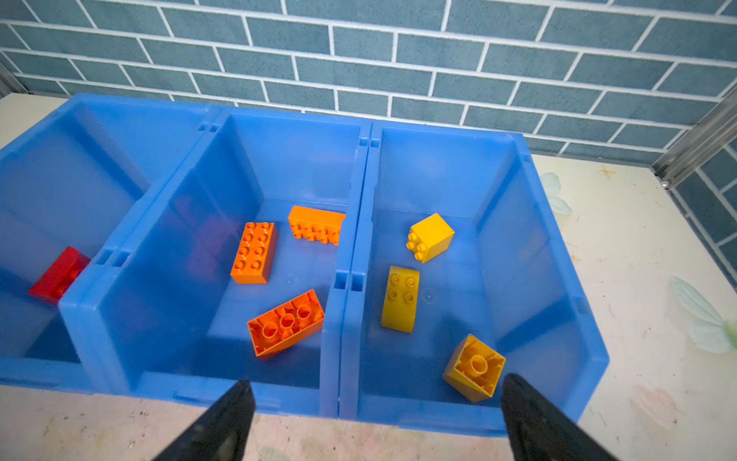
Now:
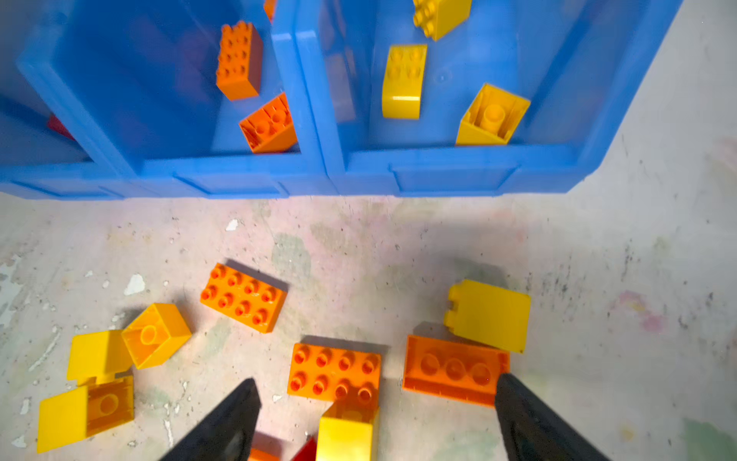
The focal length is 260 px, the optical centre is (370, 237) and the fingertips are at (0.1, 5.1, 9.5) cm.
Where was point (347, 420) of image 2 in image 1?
out of view
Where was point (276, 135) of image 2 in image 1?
[283, 341]
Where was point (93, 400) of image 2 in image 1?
out of view
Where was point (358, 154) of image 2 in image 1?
[369, 397]
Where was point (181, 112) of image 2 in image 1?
[191, 306]
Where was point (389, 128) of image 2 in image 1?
[385, 340]
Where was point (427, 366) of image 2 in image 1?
out of view
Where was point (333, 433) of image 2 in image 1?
out of view
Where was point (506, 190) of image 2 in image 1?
[491, 435]
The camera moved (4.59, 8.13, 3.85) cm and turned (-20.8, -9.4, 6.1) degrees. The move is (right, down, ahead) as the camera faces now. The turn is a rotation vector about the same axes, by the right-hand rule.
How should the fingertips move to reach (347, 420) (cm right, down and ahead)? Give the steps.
Match in image 1: out of view, so can't triangulate
Depth by eye: about 15.3 cm
Right of the camera: about -1.4 cm
Down from the camera: about 10.1 cm
From the fingertips = (right, down, depth) - fingertips = (-1.4, 10.1, 15.3) - (0.1, 5.1, 9.5) = (-1.5, 5.0, 5.8) cm
Is that point where the fingertips would close? no
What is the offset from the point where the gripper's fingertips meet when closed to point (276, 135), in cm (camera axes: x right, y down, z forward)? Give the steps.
Match in image 1: (283, 341)
Lens distortion: small, but non-square pixels can throw off triangulation
Depth by eye: about 21.5 cm
Right of the camera: about -7.8 cm
Down from the camera: about -7.9 cm
From the fingertips = (right, down, depth) - fingertips = (-7.8, -7.9, 21.5) - (0.1, 5.1, 9.5) = (-7.9, -13.0, 12.0) cm
Is that point where the fingertips would close? no
